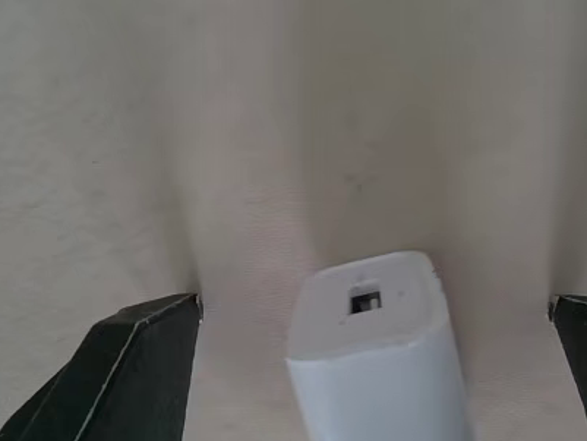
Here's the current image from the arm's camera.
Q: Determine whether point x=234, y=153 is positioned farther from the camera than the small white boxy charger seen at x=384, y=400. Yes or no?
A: yes
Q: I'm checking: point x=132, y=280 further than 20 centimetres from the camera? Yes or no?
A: no
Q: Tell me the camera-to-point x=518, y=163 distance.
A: Its depth is about 9.7 centimetres.
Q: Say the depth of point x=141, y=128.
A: 10.1 centimetres, roughly.
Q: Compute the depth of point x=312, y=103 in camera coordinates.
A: 9.8 centimetres or so.
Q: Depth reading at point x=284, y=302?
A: I'd say 10.7 centimetres.
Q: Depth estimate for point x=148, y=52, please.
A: Estimated at 9.7 centimetres.
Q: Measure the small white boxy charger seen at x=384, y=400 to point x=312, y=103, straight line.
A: They're about 5.0 centimetres apart.
